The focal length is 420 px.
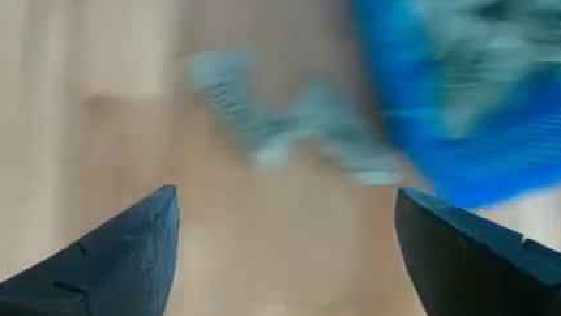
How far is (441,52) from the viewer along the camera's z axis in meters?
0.182

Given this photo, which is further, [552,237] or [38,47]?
[552,237]

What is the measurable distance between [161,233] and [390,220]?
0.131m

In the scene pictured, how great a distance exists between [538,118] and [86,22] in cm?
20.4

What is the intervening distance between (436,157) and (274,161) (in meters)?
0.066

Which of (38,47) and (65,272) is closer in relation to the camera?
(65,272)

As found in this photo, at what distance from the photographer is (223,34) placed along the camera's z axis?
18.2 centimetres

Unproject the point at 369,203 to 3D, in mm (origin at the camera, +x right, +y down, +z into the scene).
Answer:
(40, 20, 194)

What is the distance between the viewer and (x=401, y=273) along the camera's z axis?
0.647 ft

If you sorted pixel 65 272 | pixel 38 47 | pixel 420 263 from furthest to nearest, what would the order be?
pixel 38 47 → pixel 420 263 → pixel 65 272

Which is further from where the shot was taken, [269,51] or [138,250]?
[269,51]

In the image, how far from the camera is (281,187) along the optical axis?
0.619ft

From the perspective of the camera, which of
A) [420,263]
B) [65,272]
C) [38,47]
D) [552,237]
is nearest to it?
[65,272]

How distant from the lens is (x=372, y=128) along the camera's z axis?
0.192m

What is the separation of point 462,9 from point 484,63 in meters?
0.025

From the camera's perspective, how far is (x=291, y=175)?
0.620ft

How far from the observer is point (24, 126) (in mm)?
173

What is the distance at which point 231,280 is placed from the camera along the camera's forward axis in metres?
0.188

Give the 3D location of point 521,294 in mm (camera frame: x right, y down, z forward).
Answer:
(37, 21, 68)

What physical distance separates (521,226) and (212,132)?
0.148m

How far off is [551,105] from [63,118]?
0.709 ft

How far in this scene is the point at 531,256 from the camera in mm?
73

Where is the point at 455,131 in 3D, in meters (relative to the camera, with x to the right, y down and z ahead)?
(0.074, -0.012, 0.183)
